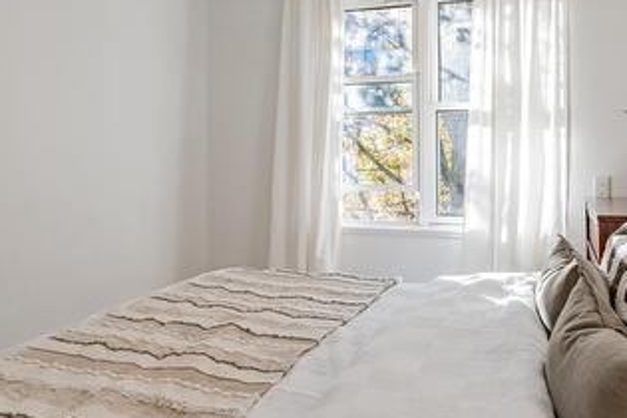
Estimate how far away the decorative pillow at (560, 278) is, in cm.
145.3
